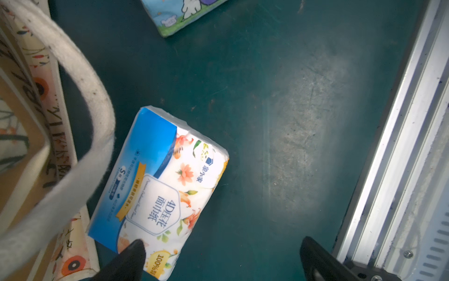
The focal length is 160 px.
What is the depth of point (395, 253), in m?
0.20
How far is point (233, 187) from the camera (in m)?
0.20
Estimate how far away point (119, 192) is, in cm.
13.1
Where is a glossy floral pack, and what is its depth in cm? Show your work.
Position in the image: (170, 166)
Endpoints: (112, 169), (199, 215)
Span in pixels = √((199 - 112)² + (215 - 169)²) = 98 px
Physical span ≈ 8.1 cm
Distance from the camera = focal length × physical span / span in pixels = 160 × 8.1 / 98 = 13.2 cm
